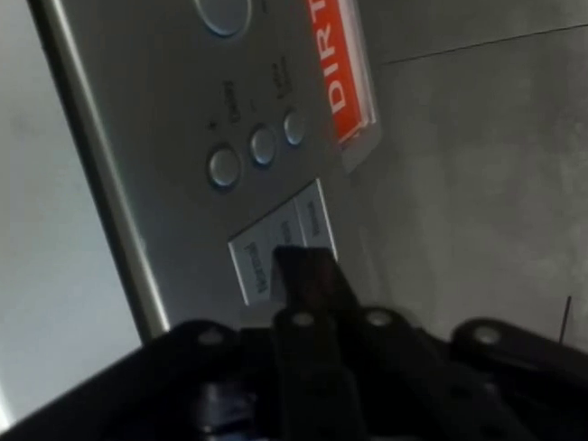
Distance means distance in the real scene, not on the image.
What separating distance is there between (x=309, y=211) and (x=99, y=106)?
0.082 m

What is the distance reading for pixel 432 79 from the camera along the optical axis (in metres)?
0.891

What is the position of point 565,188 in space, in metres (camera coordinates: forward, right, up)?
(0.908, 0.339, 0.042)

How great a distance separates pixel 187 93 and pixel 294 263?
4.8 cm

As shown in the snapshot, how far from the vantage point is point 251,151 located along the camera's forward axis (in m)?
0.179

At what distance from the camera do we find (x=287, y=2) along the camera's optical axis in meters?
0.193

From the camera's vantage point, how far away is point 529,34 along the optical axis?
0.845 meters

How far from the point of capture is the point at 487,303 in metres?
1.003

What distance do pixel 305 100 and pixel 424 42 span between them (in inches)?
28.28

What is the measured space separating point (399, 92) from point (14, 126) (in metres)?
0.821

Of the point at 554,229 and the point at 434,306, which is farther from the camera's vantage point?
the point at 434,306

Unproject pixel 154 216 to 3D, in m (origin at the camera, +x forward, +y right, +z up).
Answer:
(0.151, -0.032, 0.001)

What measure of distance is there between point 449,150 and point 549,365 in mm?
829

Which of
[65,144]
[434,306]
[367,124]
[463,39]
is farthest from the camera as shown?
[434,306]

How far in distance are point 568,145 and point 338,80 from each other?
2.352ft

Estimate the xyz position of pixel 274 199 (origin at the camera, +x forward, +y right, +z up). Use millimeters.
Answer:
(187, -6, 6)

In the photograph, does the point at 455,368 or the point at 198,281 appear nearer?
the point at 455,368

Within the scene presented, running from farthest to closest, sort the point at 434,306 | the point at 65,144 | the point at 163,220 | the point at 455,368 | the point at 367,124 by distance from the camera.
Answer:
the point at 434,306 → the point at 367,124 → the point at 163,220 → the point at 65,144 → the point at 455,368

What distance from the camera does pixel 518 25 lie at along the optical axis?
0.844 metres

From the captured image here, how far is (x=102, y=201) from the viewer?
0.142 metres

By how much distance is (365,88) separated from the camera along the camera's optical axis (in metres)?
0.260

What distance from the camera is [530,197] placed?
0.924 metres

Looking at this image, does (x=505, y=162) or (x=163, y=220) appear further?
(x=505, y=162)
